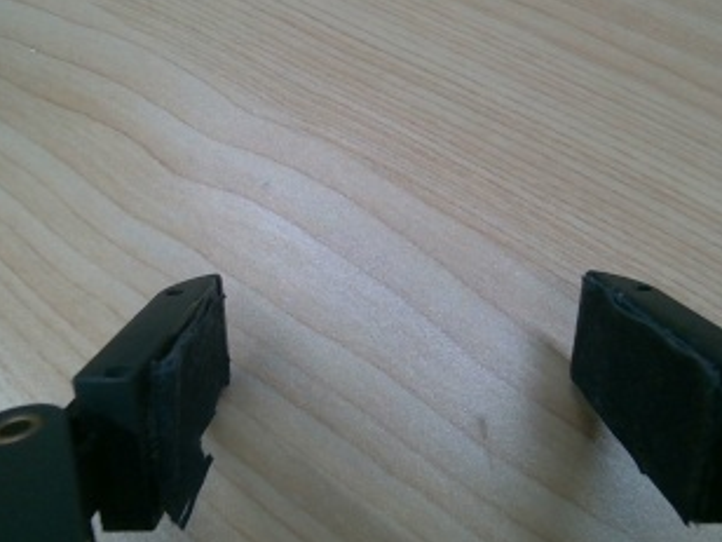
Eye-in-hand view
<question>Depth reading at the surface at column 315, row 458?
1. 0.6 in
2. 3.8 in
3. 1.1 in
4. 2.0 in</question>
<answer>2</answer>
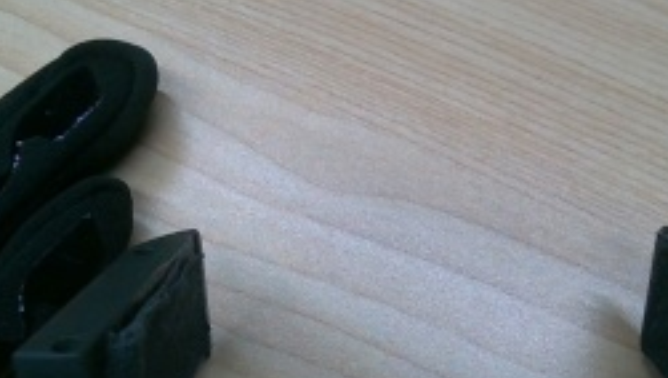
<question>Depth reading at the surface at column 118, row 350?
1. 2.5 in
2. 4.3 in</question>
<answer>1</answer>
